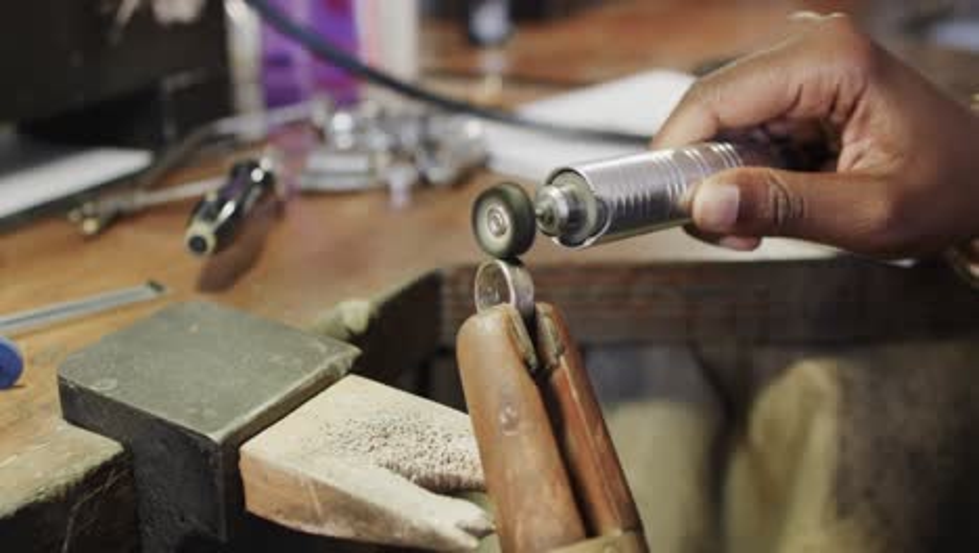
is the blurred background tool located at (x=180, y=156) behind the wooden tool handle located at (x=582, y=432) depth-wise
yes
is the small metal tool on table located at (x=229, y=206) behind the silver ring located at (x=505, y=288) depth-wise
yes
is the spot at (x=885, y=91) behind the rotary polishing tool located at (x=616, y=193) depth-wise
yes
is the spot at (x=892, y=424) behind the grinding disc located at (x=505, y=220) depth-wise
yes
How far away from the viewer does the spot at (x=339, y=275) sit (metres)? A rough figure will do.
0.62 m
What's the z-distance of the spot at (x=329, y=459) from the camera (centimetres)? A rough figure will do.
46 cm
